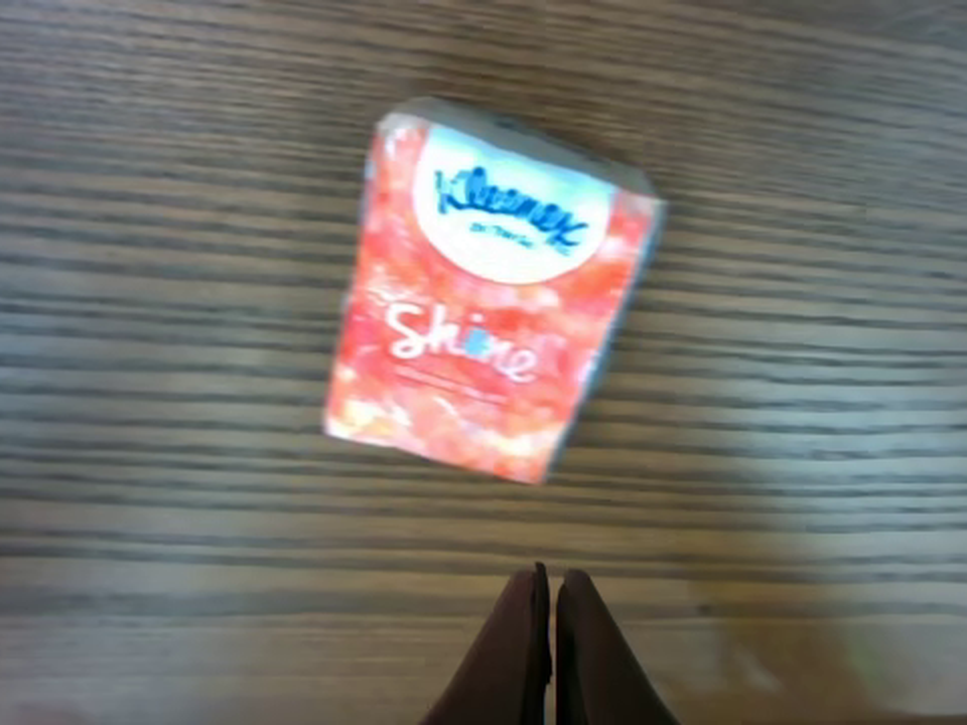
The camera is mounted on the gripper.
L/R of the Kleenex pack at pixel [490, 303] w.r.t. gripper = Left.
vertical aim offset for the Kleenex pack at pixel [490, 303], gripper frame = Up: 2.7 cm.
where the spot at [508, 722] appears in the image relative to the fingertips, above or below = Below.
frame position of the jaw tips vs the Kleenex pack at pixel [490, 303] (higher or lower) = Lower.
